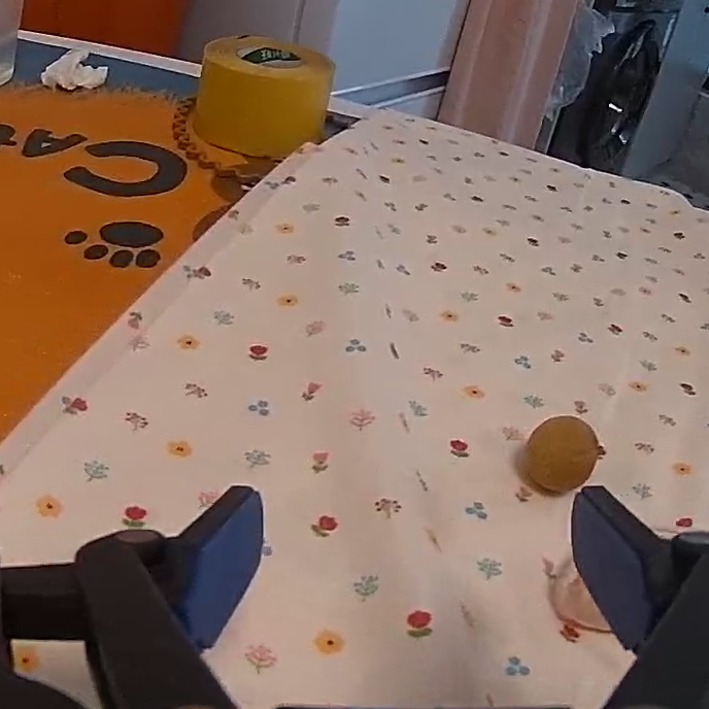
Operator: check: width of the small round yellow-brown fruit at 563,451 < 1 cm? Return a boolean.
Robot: False
